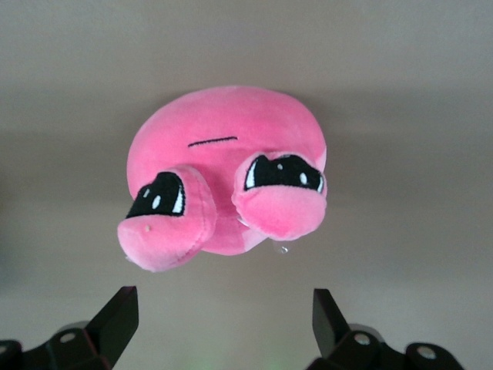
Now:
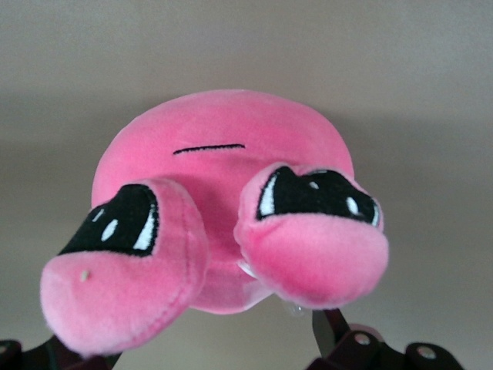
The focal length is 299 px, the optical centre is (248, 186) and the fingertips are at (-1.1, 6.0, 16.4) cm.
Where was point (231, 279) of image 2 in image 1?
[233, 228]
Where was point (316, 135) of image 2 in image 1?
[291, 122]
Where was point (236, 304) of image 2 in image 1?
[238, 246]
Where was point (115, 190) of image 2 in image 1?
[151, 174]
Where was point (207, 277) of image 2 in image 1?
[216, 227]
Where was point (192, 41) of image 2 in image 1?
[193, 41]
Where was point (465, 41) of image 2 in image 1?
[416, 26]
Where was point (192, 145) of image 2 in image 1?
[201, 139]
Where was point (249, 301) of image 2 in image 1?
[247, 244]
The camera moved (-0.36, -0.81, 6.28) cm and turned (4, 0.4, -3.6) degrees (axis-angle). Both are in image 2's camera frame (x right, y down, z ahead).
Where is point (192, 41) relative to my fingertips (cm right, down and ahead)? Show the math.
Match in image 1: (193, 41)
Lens distortion: small
Corrected for the turn = (193, 41) rotated by (-4, -0.4, 3.6) degrees = (201, 63)
Disparity in y = 63 − 41 = 22 px
Pixels from centre = 63 − 186 = -123 px
Depth = (focal length × move down − pixels from centre × move ahead) ÷ disparity = (299 × (-0.81) − (-123) × 6.28) ÷ 22 = (-242.19 − (-772.44)) ÷ 22 = 530.25 ÷ 22 = 24.1 cm
Right of the camera = (x − centre x) × depth ÷ focal length = (192 − 248) × 24.1 ÷ 299 = -4.5 cm
Down from the camera = (y − centre y) × depth ÷ focal length = (41 − 186) × 24.1 ÷ 299 = -11.7 cm
From the fingertips = (right, down, depth) − fingertips = (-4.5, -11.7, 24.1) − (-1.1, 6.0, 16.4) = (-3.4, -17.7, 7.7) cm
Between the fingers? no
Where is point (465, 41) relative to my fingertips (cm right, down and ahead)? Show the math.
Match in image 1: (416, 26)
Lens distortion: small
Corrected for the turn = (416, 26) rotated by (-4, -0.4, 3.6) degrees = (417, 63)
Disparity in x = 417 − 465 = -48 px
Pixels from centre = 417 − 248 = 169 px
Depth = (focal length × move right − pixels from centre × move ahead) ÷ disparity = (299 × (-0.36) − 169 × 6.28) ÷ (-48) = (-107.64 − 1061.32) ÷ (-48) = -1168.96 ÷ (-48) = 24.4 cm
Right of the camera ≈ 17.9 cm
Down from the camera ≈ -12.0 cm
From the fingertips = (right, down, depth) − fingertips = (17.9, -12.0, 24.4) − (-1.1, 6.0, 16.4) = (19.0, -18.0, 8.0) cm
Between the fingers? no
